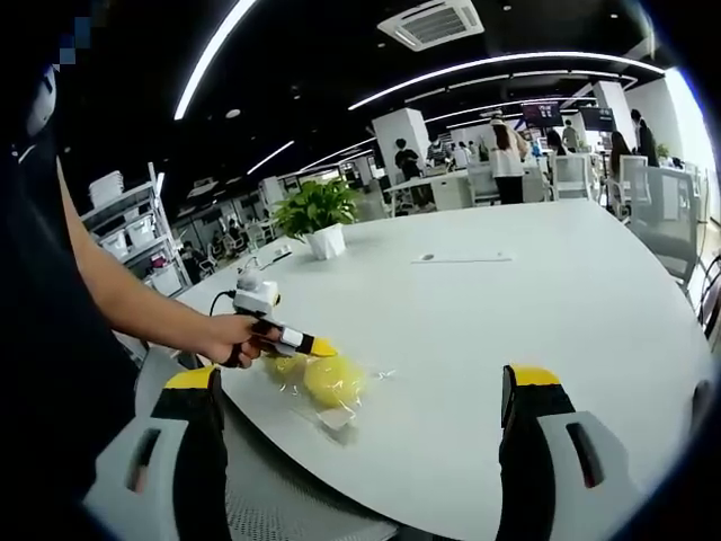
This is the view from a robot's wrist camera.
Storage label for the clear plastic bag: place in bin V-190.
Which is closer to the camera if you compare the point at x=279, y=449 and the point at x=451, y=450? The nearer one is the point at x=451, y=450.
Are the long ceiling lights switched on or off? The long ceiling lights are switched on.
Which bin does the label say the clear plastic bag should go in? The label says it should go in bin V-190.
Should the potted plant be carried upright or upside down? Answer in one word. Upright
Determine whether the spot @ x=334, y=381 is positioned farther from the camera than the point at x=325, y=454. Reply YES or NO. YES
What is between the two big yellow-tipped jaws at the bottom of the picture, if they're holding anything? Nothing, they're empty
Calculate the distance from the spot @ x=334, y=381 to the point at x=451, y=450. It's about 17.7 cm.
